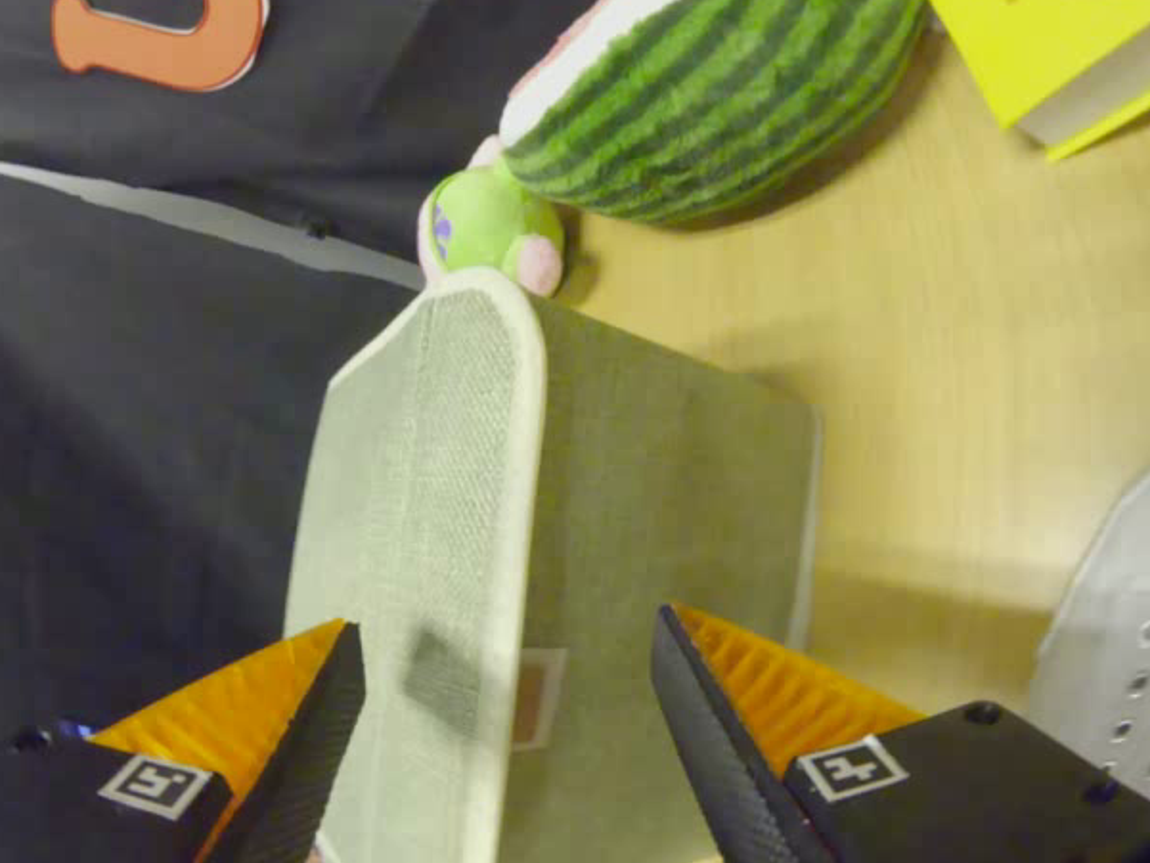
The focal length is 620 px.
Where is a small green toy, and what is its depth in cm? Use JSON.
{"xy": [490, 226], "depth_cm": 44.7}
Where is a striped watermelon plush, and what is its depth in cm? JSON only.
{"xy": [712, 77], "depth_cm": 22.7}
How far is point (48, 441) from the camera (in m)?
0.81
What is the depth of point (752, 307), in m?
0.31
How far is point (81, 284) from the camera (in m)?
0.83
